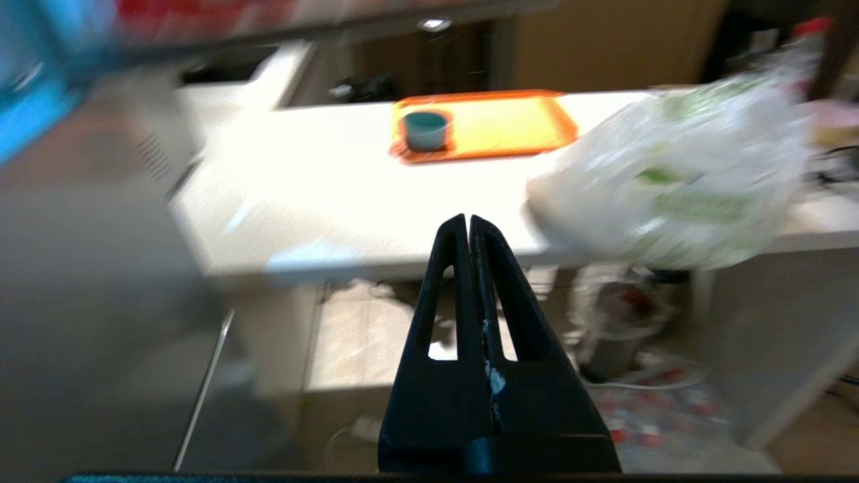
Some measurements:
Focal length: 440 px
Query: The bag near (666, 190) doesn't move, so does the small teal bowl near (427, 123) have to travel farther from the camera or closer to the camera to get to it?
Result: closer
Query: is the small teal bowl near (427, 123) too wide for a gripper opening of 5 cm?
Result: Yes.
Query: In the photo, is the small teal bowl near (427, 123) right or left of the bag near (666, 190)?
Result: left
